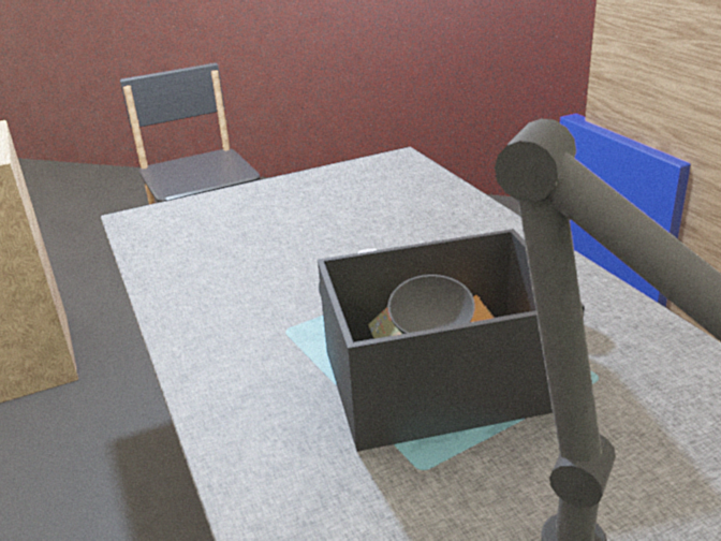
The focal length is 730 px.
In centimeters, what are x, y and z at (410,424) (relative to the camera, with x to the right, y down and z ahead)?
(8.6, 26.3, 125.1)

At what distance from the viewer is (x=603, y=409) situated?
4.306 feet

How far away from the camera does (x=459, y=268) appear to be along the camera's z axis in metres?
1.470

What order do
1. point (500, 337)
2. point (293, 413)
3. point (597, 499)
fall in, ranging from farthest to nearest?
point (293, 413)
point (500, 337)
point (597, 499)

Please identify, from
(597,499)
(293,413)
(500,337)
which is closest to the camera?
(597,499)

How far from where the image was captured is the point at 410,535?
1098mm

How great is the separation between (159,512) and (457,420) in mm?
1203

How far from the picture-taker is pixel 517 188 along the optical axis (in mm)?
788

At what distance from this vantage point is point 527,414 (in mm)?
1299

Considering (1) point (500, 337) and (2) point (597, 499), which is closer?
(2) point (597, 499)

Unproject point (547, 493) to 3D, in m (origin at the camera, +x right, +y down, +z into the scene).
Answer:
(0.295, 0.351, 1.152)

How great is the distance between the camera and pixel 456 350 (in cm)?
119.4

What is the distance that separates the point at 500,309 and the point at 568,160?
796 mm

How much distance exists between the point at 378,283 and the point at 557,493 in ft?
1.947

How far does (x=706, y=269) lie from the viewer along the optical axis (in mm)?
729

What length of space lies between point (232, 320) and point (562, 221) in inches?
38.86

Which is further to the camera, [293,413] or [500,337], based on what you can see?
[293,413]

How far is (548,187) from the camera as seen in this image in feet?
2.527

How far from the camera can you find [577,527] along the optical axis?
0.993 metres

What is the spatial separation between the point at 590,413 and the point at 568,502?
5.43 inches

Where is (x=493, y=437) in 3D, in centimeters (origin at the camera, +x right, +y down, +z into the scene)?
(23.0, 28.9, 126.7)

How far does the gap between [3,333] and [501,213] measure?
170.2 cm
